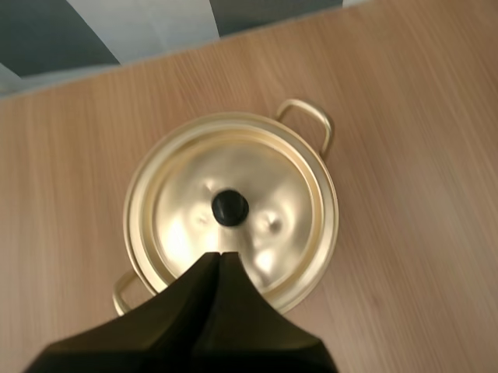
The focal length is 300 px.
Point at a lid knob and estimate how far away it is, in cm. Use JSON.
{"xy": [229, 205], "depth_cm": 21.8}
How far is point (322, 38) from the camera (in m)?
0.36
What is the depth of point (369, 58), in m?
0.35
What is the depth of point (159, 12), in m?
0.35
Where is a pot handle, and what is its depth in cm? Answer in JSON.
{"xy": [117, 299], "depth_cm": 20.9}
